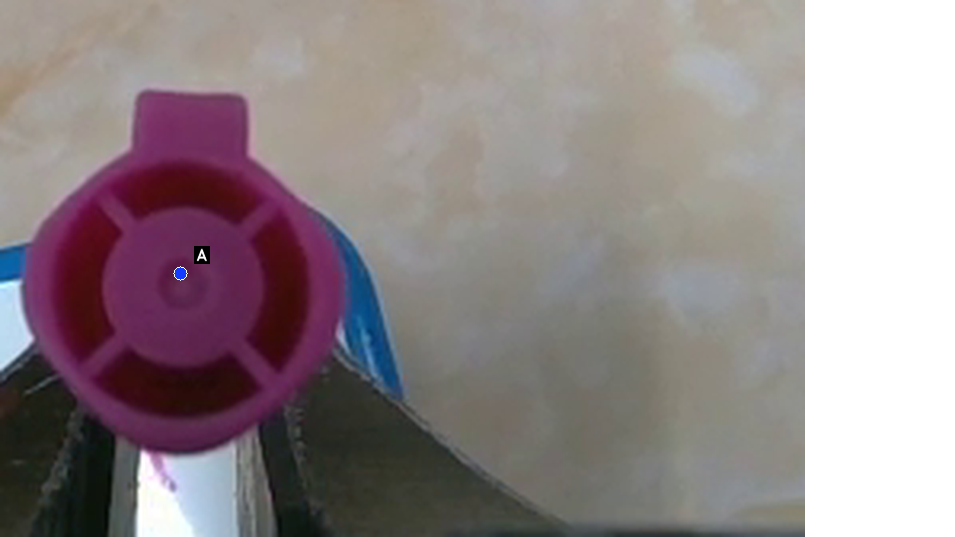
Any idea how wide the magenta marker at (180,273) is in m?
0.017

